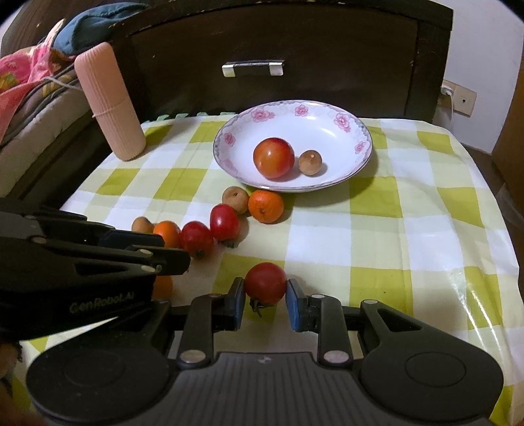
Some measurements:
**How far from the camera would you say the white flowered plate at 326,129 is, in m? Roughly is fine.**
0.31 metres

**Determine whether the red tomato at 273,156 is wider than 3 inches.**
no

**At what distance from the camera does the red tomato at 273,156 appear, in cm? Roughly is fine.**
24 centimetres

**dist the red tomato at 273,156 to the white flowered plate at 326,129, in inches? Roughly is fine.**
5 inches

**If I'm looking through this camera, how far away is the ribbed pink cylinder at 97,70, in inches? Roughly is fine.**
8 inches

